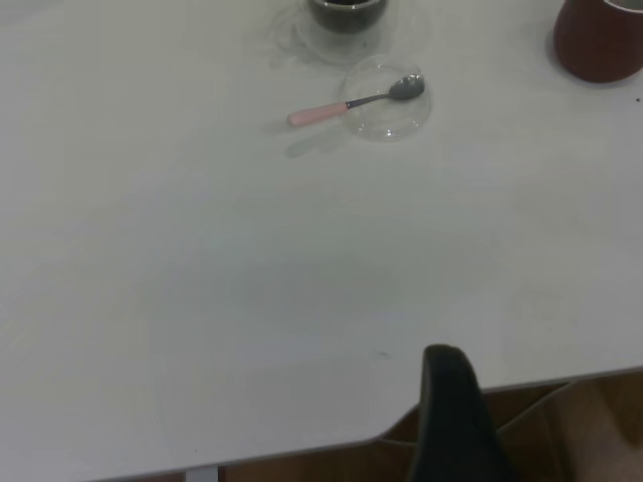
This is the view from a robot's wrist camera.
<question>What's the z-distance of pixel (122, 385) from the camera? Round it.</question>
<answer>Roughly 18 inches.</answer>
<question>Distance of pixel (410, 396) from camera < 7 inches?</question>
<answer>No.</answer>
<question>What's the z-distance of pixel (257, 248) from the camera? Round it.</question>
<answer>Roughly 20 inches.</answer>
